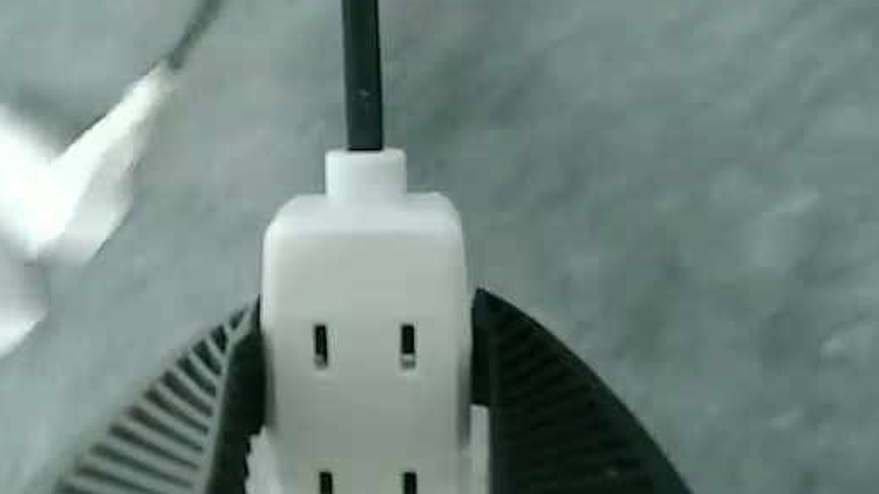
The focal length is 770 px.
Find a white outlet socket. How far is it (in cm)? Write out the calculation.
Position in the image: (365, 356)
Edges: (263, 345), (470, 347)
Size in pixels = √((470 - 263)² + (347 - 345)²) = 207 px
Actual size ≈ 3.2 cm
Distance = focal length · actual size / size in pixels = 770 · 3.2 / 207 = 11.9 cm
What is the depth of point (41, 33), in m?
0.213
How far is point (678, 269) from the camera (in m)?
0.181
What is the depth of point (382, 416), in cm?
11.6
